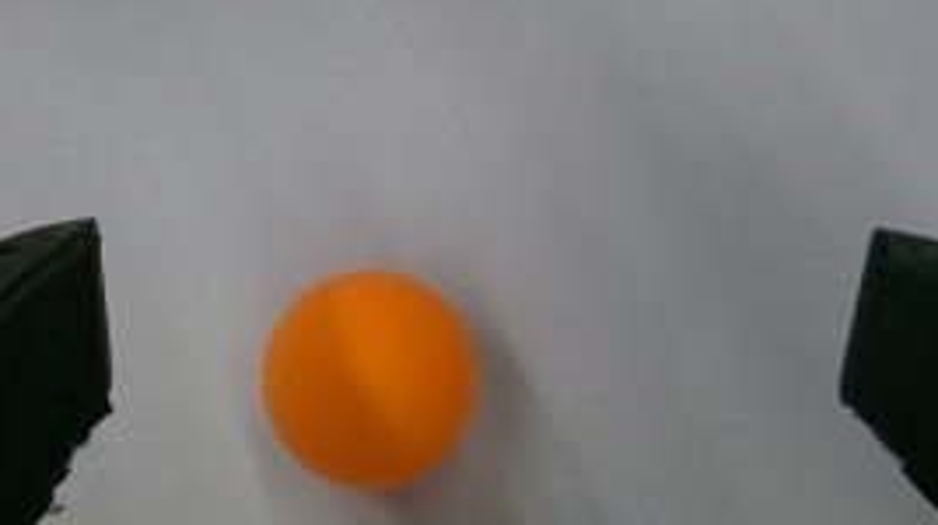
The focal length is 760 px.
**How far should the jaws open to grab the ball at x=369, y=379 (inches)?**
1.5 inches

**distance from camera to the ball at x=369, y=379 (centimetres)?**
12.7 centimetres

